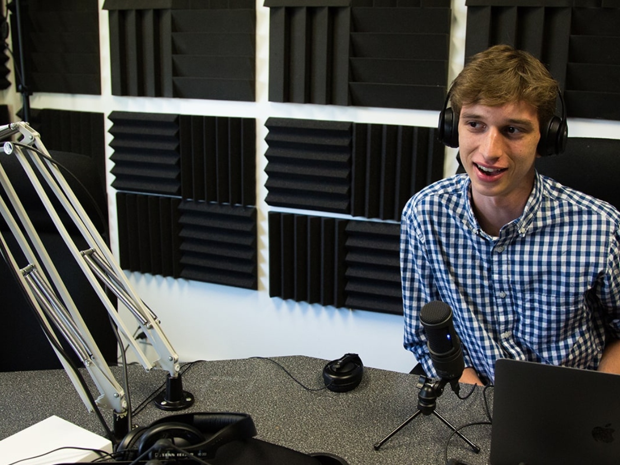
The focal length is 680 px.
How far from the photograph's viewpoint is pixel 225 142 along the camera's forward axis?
9.89 feet

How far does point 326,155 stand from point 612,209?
4.78 ft

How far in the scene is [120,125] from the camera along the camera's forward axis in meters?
3.24

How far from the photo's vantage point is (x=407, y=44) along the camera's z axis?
2587 millimetres

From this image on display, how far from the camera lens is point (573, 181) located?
1605mm

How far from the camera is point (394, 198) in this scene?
8.86 feet

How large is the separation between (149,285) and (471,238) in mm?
2161

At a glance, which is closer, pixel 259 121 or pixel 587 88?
pixel 587 88

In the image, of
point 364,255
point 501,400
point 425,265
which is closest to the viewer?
point 501,400

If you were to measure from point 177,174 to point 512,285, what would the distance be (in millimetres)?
1967

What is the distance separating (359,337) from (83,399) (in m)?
1.78

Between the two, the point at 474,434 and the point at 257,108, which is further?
the point at 257,108

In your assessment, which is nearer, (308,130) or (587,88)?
(587,88)

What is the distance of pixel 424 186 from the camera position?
2650 mm

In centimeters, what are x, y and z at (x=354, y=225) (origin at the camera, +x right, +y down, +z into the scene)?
(18, -3, 279)

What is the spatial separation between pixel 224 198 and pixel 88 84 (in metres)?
0.88

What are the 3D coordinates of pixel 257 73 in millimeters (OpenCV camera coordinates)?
(-218, -671, 2924)

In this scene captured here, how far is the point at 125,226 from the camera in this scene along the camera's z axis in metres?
3.35

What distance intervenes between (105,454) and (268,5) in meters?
2.11

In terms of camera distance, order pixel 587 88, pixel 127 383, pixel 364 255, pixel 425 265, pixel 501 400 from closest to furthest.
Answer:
pixel 501 400, pixel 127 383, pixel 425 265, pixel 587 88, pixel 364 255

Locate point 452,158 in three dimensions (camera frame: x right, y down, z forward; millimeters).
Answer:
(552, -283, 2604)

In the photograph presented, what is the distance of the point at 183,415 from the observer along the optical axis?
113 cm

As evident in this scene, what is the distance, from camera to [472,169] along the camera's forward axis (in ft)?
4.84
